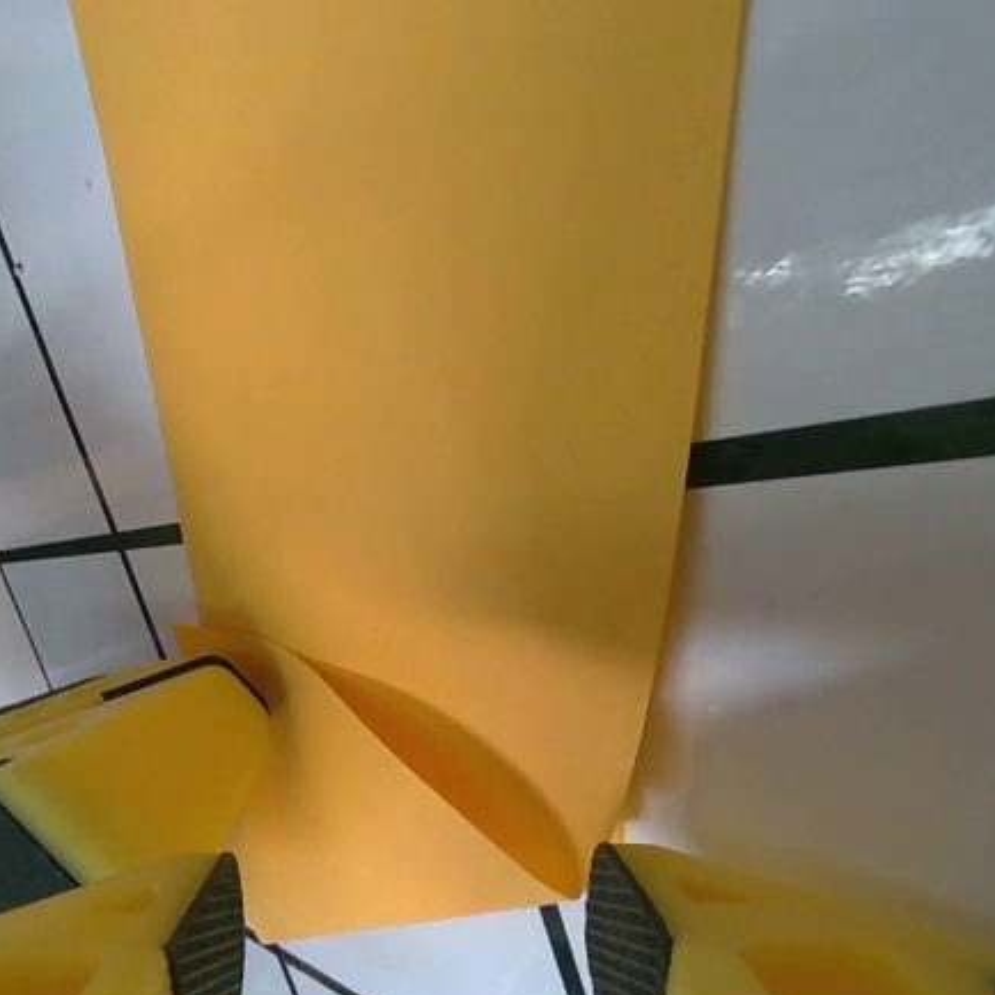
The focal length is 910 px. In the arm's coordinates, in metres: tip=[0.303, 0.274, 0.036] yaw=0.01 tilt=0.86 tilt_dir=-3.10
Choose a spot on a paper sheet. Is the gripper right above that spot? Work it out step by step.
Paper sheet: pixel (420, 223)
Where the gripper would land: (563, 788)
Gap right in the image ≈ -0.021 m
Gap up in the image ≈ 0.061 m
Image right, in the arm's axes = (cos(yaw), sin(yaw)) = (cos(0.01), sin(0.01)) = (1.000, 0.010)
Image up, in the arm's axes = (-sin(yaw), cos(yaw)) = (-0.010, 1.000)
Move = gap right * image right + gap up * image up = -0.021 * (1.000, 0.010) + 0.061 * (-0.010, 1.000) = (-0.022, 0.061) m
Goal = tip + move = (0.303, 0.274) + (-0.022, 0.061) = (0.281, 0.335) m
Length of the move = sqrt((-0.022)^2 + 0.061^2) = 0.065 m
Lined up (within 0.02 m)? 0.065 >= 0.02, so no
